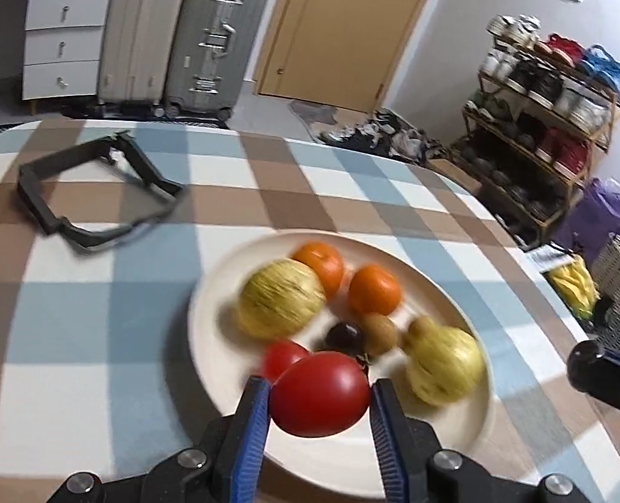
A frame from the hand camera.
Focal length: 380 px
1. Where along the depth axis is the checked tablecloth at (24,335), counting from the camera? Use centimetres.
19.5 cm
2. Depth estimate for the dark plum at (344,337), please. Use centimetres.
25.6 cm
3. What's the length of the vector from the spot at pixel (450,2) to the spot at pixel (538,185)? Use centimetres.
162.2 cm
4. Is the spot at pixel (538,185) or the cream plate at (355,464) the nearer one?
the cream plate at (355,464)
5. Camera distance of the spot at pixel (426,293)? Use centimetres.
32.9 cm
6. How far off is the spot at pixel (450,2) from whoever took this picture? Use centimetres.
219.0 cm
